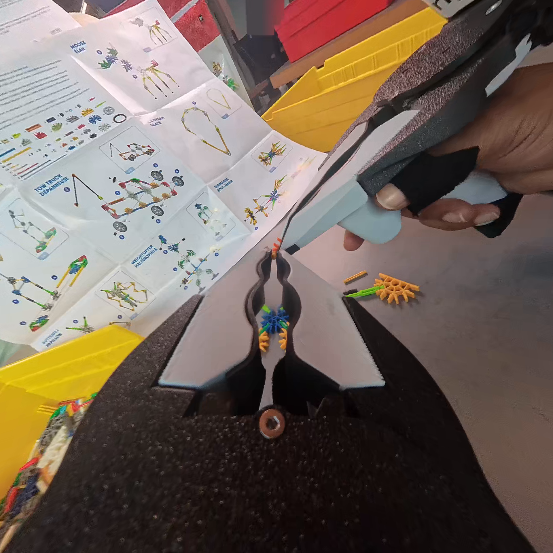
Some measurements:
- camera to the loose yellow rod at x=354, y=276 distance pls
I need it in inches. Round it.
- Roughly 10 in.
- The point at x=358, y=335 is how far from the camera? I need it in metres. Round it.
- Roughly 0.08 m.
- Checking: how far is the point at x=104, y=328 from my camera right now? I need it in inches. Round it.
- Roughly 9 in.
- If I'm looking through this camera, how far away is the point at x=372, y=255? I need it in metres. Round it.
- Roughly 0.26 m.
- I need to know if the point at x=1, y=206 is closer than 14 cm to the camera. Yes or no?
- No.
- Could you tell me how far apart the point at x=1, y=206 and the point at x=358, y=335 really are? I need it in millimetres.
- Roughly 451 mm.
